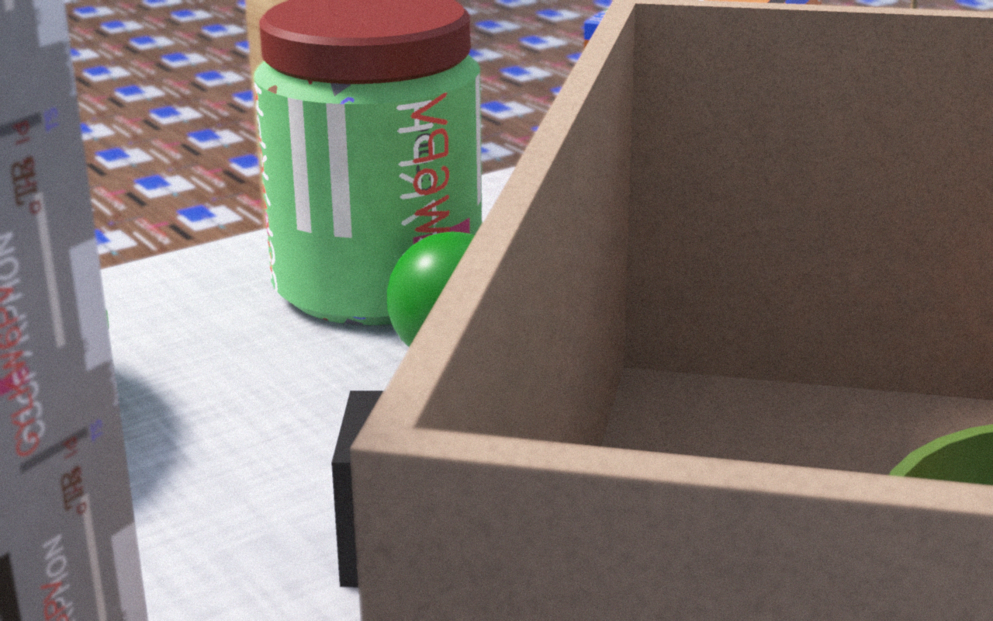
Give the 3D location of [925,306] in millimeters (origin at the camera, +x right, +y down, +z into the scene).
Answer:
(128, -1, 437)

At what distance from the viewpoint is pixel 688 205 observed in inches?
17.30

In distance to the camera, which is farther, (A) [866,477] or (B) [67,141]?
(B) [67,141]

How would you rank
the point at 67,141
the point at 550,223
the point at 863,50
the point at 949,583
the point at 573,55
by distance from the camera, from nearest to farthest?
the point at 949,583 → the point at 67,141 → the point at 550,223 → the point at 863,50 → the point at 573,55

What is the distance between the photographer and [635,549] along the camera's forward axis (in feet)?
0.629

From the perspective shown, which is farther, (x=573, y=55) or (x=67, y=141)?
(x=573, y=55)

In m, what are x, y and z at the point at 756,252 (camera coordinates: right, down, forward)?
(0.079, -0.017, 0.441)

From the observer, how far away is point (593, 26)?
55.8cm

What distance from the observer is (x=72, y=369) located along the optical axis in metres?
0.222

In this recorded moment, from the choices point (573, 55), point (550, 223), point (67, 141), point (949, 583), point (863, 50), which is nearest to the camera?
point (949, 583)

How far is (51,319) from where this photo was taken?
21.6 centimetres

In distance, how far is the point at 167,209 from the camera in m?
2.723

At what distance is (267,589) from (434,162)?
0.168 metres

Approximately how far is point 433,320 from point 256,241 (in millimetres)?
355

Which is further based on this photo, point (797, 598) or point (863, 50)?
point (863, 50)

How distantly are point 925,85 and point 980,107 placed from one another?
0.054 feet

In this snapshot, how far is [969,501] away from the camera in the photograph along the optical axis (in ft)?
0.595

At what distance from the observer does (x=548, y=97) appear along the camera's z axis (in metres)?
3.335

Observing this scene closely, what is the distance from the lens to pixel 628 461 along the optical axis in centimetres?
19.1

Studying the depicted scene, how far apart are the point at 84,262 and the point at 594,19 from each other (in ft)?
1.217

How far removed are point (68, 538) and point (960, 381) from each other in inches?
11.82

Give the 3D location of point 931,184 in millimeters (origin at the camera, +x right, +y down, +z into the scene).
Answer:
(125, -36, 421)

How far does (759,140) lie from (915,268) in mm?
61
